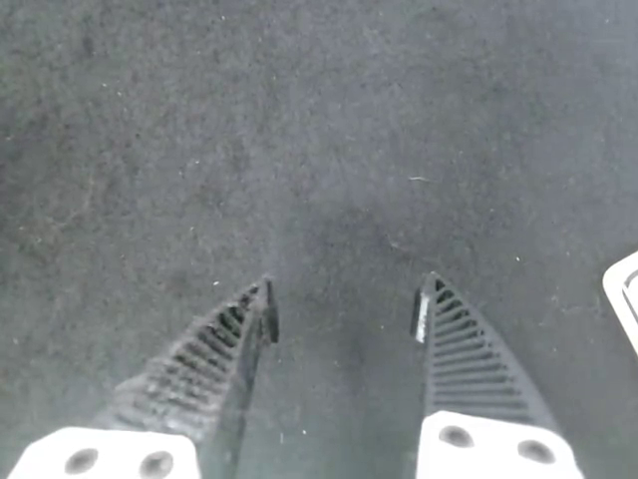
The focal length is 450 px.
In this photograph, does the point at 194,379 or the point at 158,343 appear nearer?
the point at 194,379

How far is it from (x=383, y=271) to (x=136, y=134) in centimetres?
10.0

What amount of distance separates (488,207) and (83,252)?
5.70 inches

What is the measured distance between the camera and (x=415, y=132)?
0.556 ft

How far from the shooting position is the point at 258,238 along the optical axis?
0.524 feet

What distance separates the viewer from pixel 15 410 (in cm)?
14.6

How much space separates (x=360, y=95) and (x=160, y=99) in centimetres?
7.2

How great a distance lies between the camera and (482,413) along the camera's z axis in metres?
0.087

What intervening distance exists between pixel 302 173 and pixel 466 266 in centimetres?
6.9

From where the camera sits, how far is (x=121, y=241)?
0.155m

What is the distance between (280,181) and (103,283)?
7.0cm

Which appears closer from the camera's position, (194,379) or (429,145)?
(194,379)

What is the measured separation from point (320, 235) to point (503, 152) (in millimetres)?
77

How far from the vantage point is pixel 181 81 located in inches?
6.43

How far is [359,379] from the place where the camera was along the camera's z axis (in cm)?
15.7

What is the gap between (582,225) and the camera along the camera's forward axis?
17.1 centimetres

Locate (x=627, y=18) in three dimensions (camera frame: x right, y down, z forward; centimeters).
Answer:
(12.8, -8.7, 18.3)

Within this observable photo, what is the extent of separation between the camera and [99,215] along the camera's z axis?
0.509ft

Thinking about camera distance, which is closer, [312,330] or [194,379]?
[194,379]

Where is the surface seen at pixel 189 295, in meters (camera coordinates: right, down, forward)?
(-0.042, 0.022, 0.155)

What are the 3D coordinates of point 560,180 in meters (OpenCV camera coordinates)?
(0.094, -0.020, 0.172)
